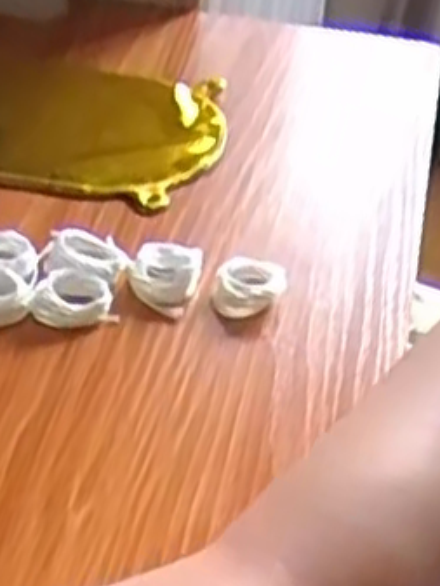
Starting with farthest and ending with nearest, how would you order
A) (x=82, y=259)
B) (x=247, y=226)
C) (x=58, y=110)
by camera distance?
(x=58, y=110), (x=247, y=226), (x=82, y=259)

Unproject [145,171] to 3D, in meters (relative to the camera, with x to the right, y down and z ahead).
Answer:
(-0.035, -0.056, 0.530)

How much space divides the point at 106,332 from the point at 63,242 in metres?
0.052

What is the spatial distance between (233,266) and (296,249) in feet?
0.150

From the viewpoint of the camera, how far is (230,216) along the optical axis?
513 millimetres

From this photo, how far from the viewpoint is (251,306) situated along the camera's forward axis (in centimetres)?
45.0

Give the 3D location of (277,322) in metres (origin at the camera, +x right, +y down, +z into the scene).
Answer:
(0.023, 0.012, 0.448)

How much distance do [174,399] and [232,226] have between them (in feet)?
0.394

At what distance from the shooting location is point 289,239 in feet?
1.671

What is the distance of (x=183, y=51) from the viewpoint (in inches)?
25.28

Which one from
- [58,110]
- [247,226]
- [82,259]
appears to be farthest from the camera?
[58,110]

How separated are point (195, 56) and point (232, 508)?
0.347 metres

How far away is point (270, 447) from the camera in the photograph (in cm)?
39.5

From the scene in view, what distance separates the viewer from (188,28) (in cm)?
66.0

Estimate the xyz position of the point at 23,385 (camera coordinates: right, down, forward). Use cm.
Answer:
(-7.2, 3.4, 41.0)

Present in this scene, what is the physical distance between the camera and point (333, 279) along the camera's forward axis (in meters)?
0.476

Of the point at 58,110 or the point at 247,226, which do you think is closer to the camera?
the point at 247,226

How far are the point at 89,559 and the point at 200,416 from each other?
7.3cm

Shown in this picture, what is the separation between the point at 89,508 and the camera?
1.211 ft

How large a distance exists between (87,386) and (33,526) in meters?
0.069

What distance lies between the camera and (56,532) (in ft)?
1.186
